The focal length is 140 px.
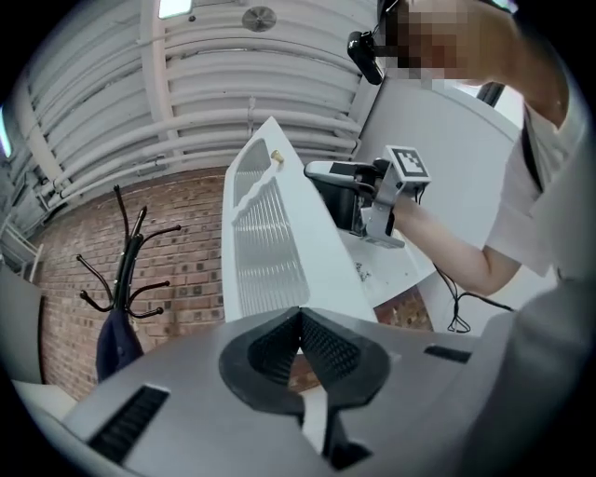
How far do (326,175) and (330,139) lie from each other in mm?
1243

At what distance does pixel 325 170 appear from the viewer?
195 mm

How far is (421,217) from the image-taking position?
0.187 m

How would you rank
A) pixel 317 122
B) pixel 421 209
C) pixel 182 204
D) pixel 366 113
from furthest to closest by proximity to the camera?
pixel 366 113 → pixel 317 122 → pixel 182 204 → pixel 421 209

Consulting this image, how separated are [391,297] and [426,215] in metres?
0.327

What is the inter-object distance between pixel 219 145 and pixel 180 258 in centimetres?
94.2

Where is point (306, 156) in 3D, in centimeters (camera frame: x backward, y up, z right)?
(-131.8, 81.8, 9.3)

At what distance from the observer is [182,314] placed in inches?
19.16

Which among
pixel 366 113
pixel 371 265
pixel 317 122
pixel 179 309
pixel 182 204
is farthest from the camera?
pixel 366 113

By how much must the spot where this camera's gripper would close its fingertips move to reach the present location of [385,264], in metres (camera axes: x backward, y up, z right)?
(-0.527, -0.083, 0.432)

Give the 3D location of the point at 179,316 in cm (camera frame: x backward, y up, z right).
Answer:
(-47.8, -36.2, -54.1)

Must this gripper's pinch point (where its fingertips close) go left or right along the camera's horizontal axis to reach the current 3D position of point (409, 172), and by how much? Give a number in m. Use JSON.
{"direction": "right", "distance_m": 0.143}

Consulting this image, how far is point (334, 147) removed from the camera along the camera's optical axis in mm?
1247

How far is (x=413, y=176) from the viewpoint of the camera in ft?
0.494

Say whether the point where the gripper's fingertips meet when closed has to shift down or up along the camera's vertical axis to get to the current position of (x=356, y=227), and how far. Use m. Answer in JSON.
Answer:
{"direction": "up", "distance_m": 0.068}

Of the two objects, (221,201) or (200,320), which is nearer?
(200,320)

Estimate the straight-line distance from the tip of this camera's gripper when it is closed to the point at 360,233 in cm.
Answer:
14.5

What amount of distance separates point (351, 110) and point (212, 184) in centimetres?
165.4

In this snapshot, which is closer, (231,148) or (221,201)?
(221,201)

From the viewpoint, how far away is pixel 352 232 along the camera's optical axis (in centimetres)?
22.6

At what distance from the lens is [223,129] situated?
1.074 meters

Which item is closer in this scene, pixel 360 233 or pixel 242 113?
pixel 360 233

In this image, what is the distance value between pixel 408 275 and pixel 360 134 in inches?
64.76

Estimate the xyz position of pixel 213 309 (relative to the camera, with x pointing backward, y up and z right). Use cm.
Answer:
(-53.7, -32.8, -37.8)

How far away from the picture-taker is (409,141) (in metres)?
0.862

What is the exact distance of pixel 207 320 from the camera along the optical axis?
19.95 inches

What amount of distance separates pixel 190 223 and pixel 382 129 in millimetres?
1844
